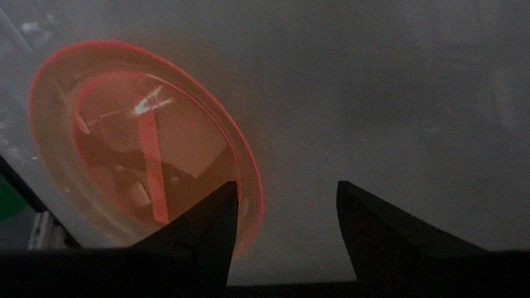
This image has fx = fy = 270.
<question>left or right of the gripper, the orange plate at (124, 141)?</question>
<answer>left</answer>
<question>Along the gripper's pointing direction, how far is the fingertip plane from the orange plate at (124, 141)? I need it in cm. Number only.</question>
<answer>8.8</answer>
